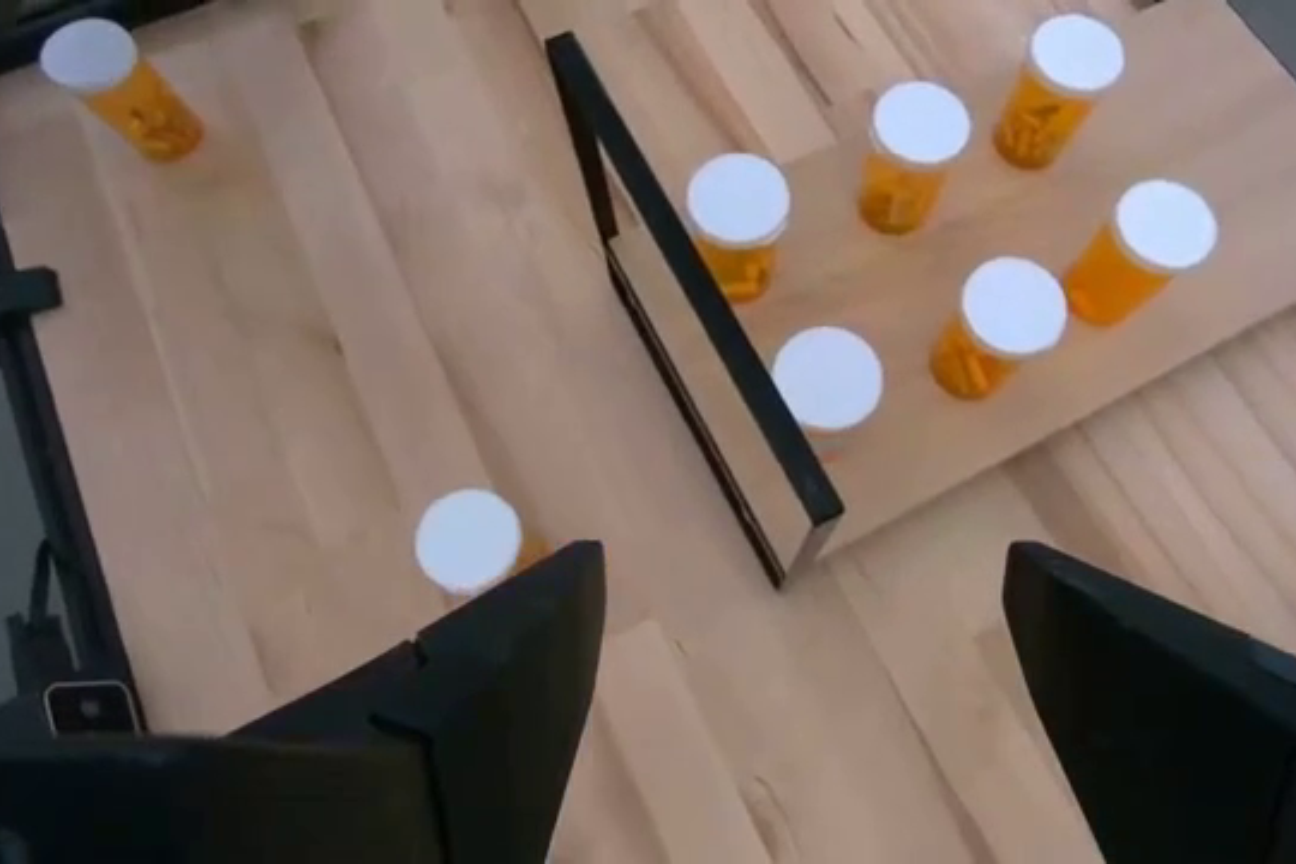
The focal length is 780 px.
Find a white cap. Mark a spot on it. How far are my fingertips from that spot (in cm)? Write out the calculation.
Where the fingertips would meet: pixel (817, 569), depth ≈ 10.9 cm
White cap: pixel (829, 375), depth ≈ 32.1 cm
Forward = object depth − fingertip depth = 32.1 − 10.9 = 21.2 cm
Right of the fingertips ≈ 2.6 cm
Down from the fingertips ≈ -4.3 cm
Total distance = √(forward² + right² + down²) = √(21.2² + 2.6² + (-4.3)²) = 21.8 cm
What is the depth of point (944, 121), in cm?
36.0
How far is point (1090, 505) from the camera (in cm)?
42.2
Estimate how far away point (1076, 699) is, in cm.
8.8
